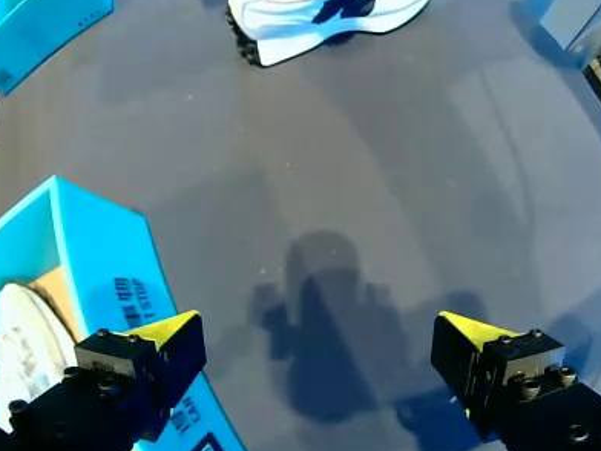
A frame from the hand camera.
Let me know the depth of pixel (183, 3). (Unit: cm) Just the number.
39.5

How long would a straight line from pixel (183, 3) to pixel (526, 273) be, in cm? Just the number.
59.6

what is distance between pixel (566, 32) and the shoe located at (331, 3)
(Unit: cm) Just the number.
72.7

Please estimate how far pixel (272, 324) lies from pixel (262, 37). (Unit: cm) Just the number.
30.1

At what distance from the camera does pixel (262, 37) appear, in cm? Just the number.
31.3

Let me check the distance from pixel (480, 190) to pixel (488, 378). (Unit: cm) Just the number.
28.9

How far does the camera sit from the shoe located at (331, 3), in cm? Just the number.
29.1

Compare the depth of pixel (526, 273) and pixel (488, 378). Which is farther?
pixel (526, 273)

